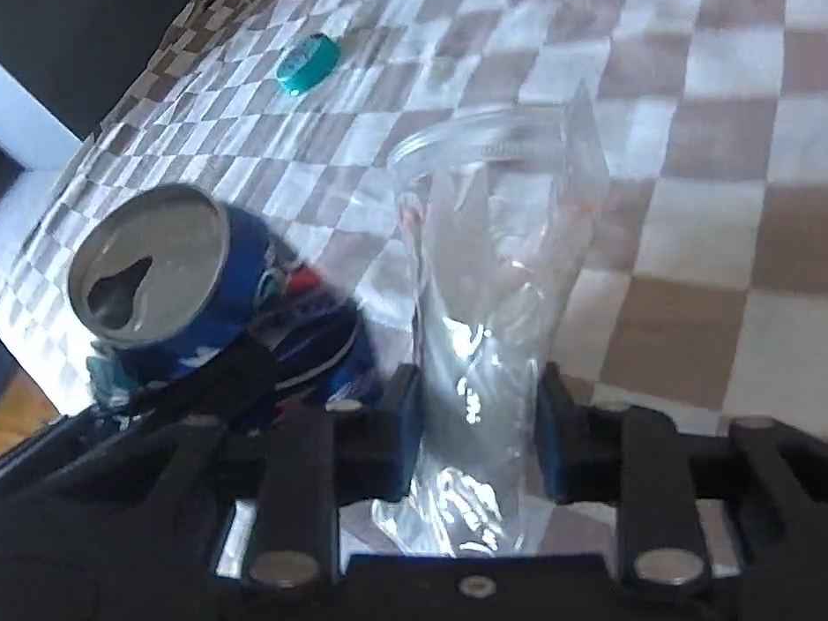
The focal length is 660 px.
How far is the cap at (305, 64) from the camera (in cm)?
46.5
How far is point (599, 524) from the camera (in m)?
0.145
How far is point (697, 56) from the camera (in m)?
0.247
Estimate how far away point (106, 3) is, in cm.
69.0
